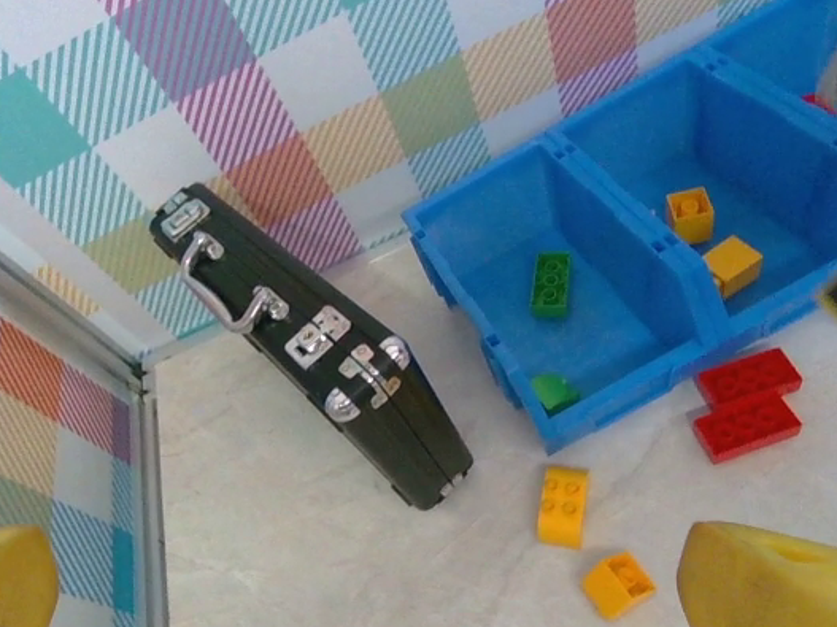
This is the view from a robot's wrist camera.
After a horizontal flip (left swapped with right), which half of the image would the yellow lego located at (566,486) be in, left or right?
left
Compared with the spot now at the image centre, does the yellow lego located at (566,486) slip out of the picture later or earlier when the camera turns left?
earlier
If a pan meant to centre the green lego located at (551,276) went the right way but far too far, which edge of the view would the green lego located at (551,276) drift toward, right or left?
left
